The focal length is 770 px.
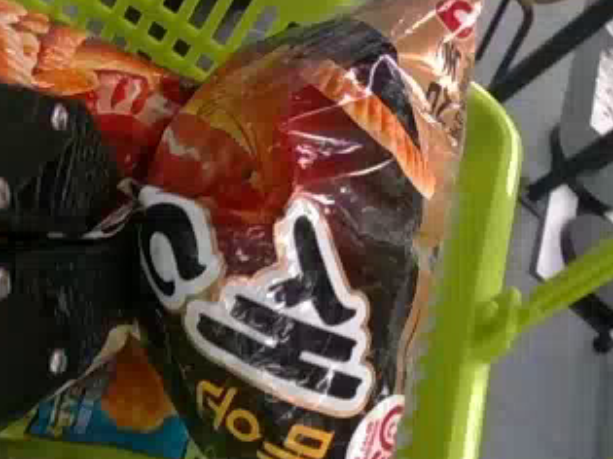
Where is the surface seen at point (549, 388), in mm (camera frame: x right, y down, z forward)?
(555, 363, 1701)

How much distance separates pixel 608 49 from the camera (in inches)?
101.57

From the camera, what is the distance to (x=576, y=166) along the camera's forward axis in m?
1.934

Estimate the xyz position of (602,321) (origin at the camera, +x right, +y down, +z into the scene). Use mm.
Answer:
(765, 240, 1916)

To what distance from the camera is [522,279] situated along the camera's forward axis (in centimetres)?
178.1

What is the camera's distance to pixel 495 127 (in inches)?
12.36

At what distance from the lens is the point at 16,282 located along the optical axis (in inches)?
5.67

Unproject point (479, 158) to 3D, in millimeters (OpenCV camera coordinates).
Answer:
(71, -29, 310)

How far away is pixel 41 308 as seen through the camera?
15.2 cm

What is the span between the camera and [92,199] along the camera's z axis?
171 mm

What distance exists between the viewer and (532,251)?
1.845 m

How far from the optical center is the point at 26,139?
146 mm
